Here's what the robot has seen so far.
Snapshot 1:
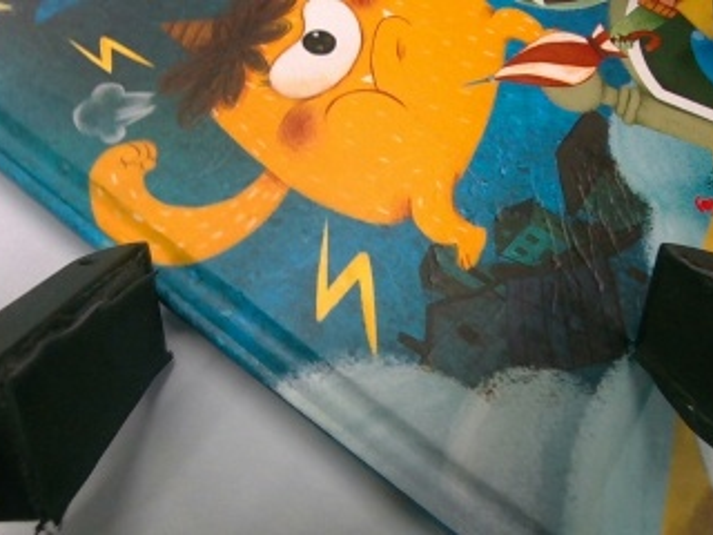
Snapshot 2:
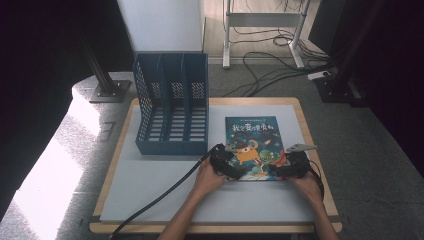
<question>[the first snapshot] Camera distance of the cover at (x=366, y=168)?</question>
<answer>Approx. 10.9 centimetres.</answer>
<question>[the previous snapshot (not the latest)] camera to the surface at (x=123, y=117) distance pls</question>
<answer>Approx. 11.2 centimetres.</answer>
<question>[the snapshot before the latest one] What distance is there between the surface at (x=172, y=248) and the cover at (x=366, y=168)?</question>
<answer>Approx. 4.5 centimetres.</answer>
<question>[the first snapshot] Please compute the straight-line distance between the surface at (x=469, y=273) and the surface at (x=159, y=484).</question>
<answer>Approx. 7.2 centimetres.</answer>
